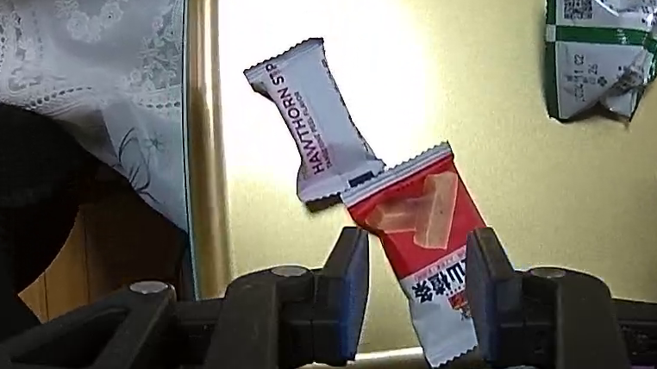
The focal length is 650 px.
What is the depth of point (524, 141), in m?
0.27
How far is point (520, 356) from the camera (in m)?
0.10
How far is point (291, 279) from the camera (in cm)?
10.7
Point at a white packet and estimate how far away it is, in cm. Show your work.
Pixel: (336, 155)
Edge pixels: (280, 55), (345, 188)
Size in the image = √((345 − 280)² + (188 − 55)²) = 148 px
Physical size ≈ 6.1 cm
Distance = focal length × physical size ÷ size in the image = 650 × 6.1 ÷ 148 = 26.8 cm
